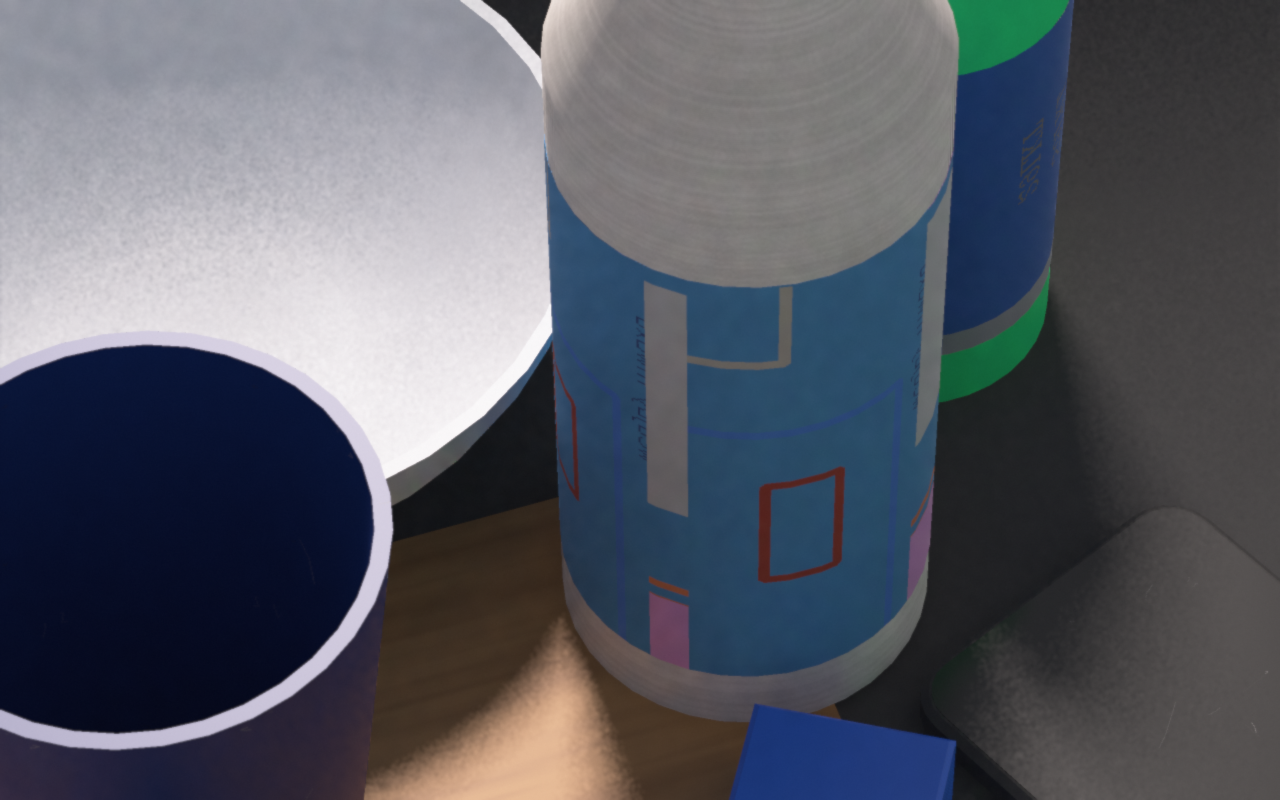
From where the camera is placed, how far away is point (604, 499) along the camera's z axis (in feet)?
2.805

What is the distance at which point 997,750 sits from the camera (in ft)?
2.886

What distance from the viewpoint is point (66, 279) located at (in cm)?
95.3

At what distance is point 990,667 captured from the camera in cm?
89.1

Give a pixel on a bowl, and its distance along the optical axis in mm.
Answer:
[286, 197], 965 mm

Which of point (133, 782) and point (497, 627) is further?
point (497, 627)

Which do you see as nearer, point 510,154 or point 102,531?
point 102,531

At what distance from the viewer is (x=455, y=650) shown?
35.50 inches

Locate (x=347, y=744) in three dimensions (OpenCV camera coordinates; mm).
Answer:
(-49, 58, 798)

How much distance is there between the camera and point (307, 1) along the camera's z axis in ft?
3.145

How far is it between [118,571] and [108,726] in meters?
0.039

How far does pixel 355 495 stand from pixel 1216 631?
18.5 cm

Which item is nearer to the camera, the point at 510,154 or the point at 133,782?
the point at 133,782

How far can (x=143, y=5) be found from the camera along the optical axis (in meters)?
0.960

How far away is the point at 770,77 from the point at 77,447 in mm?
143

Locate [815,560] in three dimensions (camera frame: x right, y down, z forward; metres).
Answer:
(0.031, 0.029, 0.854)

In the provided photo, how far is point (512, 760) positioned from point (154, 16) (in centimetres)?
17.9

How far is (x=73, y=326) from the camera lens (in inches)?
37.26
